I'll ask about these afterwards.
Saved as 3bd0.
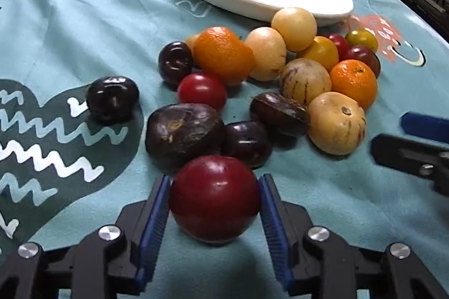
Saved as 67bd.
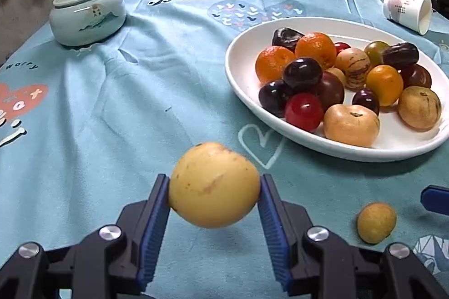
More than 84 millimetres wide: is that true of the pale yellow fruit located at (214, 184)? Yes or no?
no
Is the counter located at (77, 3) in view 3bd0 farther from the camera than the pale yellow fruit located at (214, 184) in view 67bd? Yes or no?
yes
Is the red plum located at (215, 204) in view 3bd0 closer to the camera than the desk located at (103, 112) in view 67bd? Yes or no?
yes
